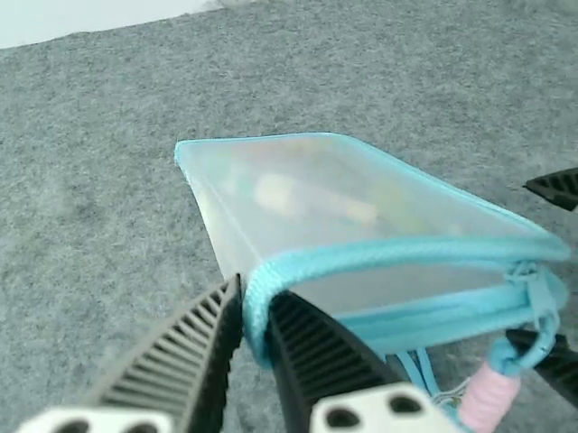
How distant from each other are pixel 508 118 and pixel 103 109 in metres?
0.305

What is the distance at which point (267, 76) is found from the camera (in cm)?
33.6

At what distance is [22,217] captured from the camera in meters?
0.262

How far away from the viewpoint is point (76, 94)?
0.313 meters

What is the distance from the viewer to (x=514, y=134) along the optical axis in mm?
305

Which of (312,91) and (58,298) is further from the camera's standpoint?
(312,91)

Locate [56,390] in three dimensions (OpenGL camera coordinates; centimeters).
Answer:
(-12.0, -9.3, -21.8)

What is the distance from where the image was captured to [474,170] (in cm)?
29.2

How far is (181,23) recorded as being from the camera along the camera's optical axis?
1.173 feet

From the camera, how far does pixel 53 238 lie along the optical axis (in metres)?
0.255

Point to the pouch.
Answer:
(361, 226)

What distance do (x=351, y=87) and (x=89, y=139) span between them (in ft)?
0.665

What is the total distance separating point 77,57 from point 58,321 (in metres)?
0.216

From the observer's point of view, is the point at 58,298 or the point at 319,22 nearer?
the point at 58,298

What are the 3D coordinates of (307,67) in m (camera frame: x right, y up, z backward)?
(0.021, 0.123, -0.342)

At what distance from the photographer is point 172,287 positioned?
241 mm

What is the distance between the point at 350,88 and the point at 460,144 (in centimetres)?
9.5

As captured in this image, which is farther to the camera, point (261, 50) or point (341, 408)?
point (261, 50)
